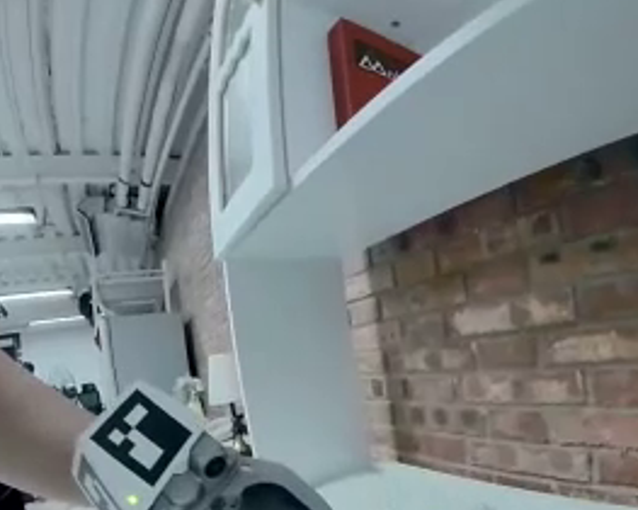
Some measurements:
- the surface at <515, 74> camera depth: 0.24 metres
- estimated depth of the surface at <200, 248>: 2.28 metres
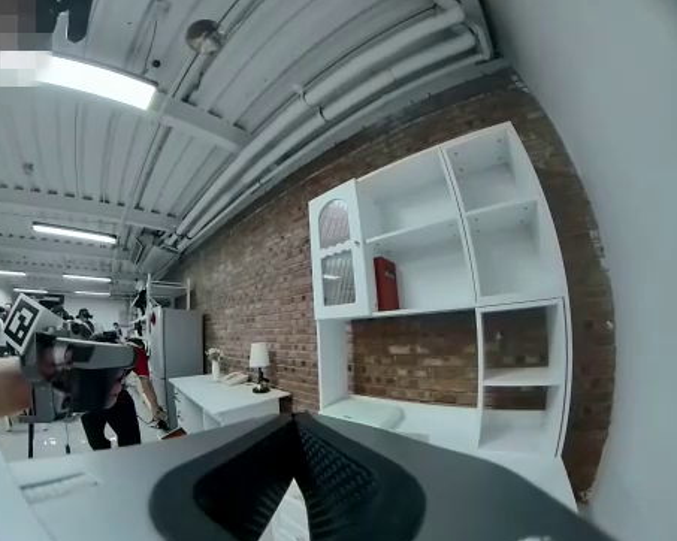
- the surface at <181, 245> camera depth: 2.80 metres
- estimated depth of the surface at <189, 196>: 2.44 metres
